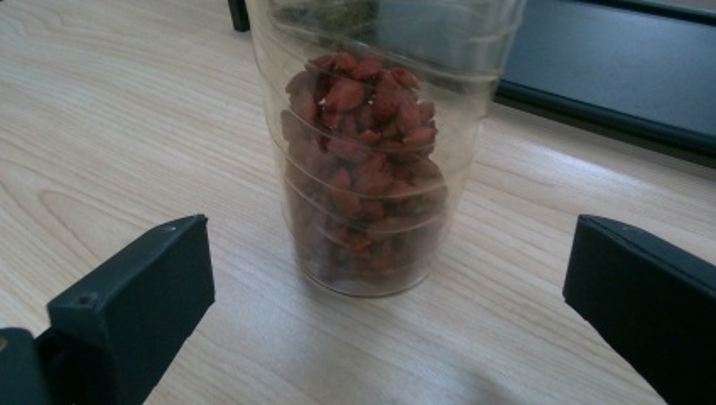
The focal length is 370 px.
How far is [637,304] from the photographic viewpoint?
2.85 inches

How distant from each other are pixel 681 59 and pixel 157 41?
1.231 ft

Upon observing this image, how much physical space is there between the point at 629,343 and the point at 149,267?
0.10 metres

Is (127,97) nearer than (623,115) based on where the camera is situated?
No

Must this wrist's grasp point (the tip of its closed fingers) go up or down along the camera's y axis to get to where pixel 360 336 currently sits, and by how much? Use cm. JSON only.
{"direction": "down", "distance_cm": 4.0}

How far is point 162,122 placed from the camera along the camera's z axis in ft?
0.68

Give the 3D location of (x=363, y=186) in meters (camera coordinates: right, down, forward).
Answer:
(0.002, -0.004, 0.104)

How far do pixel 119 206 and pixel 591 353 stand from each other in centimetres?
19.8

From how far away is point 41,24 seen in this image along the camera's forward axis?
0.29 metres

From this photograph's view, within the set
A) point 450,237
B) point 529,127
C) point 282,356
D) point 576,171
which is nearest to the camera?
point 282,356

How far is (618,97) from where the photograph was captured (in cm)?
21.8

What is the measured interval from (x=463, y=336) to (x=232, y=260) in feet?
0.30

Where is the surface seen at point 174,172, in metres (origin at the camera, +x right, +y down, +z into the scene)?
(-0.089, -0.014, 0.179)

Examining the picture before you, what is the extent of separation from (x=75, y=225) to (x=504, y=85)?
0.760 feet

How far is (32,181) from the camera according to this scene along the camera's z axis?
17.4cm

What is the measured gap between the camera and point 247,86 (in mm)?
233

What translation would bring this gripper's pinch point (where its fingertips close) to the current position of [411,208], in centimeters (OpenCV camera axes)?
(0.8, -0.5, 0.0)

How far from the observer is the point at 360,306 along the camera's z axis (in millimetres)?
134

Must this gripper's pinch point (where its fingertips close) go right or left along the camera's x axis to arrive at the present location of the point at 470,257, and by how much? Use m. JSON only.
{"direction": "right", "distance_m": 0.037}

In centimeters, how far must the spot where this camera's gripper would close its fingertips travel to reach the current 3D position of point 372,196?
1.1

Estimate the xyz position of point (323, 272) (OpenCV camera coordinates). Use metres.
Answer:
(-0.012, 0.025, 0.132)

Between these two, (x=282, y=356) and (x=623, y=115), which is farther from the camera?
(x=623, y=115)

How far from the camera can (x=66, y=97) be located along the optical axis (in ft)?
0.73

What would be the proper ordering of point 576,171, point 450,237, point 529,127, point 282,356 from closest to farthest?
point 282,356, point 450,237, point 576,171, point 529,127

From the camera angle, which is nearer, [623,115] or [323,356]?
[323,356]

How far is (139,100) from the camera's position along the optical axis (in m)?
0.22

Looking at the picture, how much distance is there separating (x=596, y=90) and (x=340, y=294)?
7.97 inches
